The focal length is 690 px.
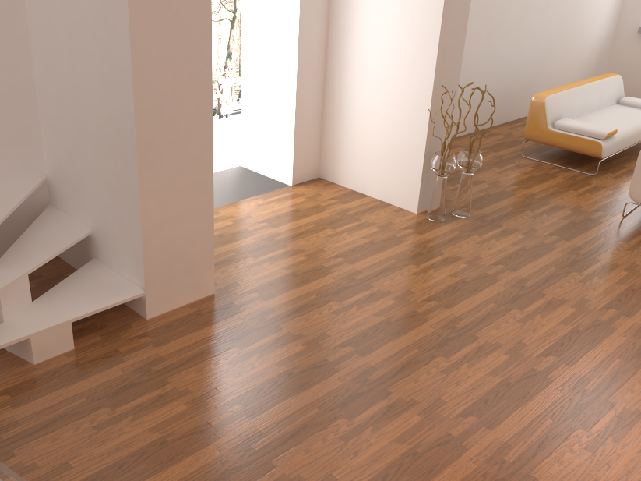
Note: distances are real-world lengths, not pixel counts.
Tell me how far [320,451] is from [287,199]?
10.2ft

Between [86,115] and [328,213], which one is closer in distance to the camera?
[86,115]

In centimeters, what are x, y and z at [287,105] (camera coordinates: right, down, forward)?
(-28, -116, 595)

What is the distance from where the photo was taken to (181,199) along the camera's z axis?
3.89 metres

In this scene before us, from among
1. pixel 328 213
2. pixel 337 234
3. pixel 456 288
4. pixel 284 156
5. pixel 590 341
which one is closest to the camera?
pixel 590 341

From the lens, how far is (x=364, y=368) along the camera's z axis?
12.1ft

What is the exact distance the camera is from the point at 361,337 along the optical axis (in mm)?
3958

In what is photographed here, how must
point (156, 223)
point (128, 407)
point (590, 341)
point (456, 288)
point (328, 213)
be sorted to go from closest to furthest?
point (128, 407)
point (156, 223)
point (590, 341)
point (456, 288)
point (328, 213)

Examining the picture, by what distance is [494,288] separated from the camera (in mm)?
4602

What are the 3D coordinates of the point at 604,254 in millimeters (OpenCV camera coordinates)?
(2095, 105, 5202)

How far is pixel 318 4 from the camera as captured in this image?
224 inches

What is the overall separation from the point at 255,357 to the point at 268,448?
2.35 feet

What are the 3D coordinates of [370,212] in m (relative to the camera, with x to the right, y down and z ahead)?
(0.41, -0.23, 5.70)

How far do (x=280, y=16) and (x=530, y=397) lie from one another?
3.70 meters

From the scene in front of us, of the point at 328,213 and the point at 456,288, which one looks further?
the point at 328,213

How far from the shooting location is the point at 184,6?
11.5 feet

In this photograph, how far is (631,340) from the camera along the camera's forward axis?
13.5ft

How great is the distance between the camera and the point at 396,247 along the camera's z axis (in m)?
5.10

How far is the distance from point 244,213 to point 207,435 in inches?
105

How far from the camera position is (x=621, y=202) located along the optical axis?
20.5ft

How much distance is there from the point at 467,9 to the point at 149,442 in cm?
394

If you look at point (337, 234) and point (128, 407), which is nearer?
point (128, 407)

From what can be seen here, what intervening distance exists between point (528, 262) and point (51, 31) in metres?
3.48
